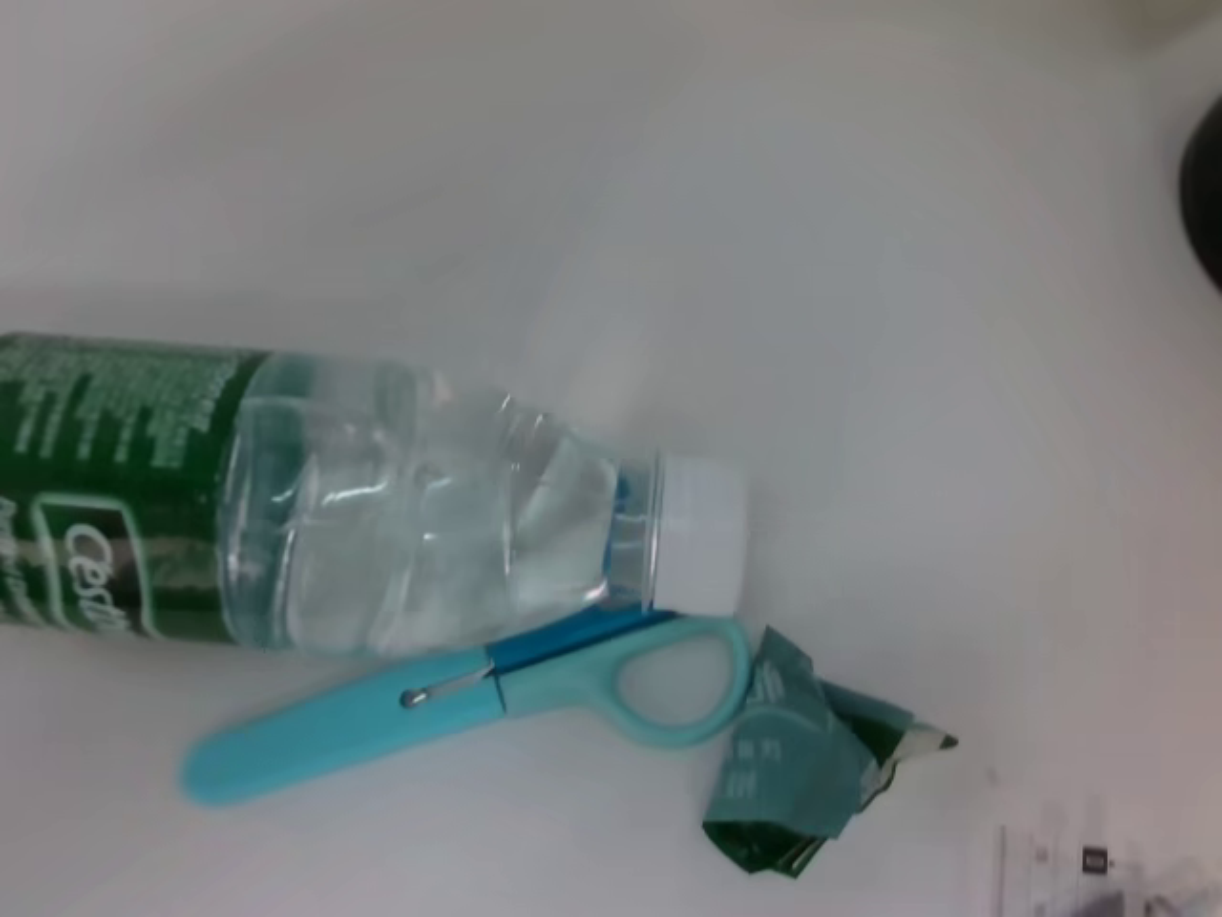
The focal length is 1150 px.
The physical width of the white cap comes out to 1.7 centimeters.
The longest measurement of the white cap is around 3.0 centimeters.
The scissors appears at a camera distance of 24.8 centimeters.
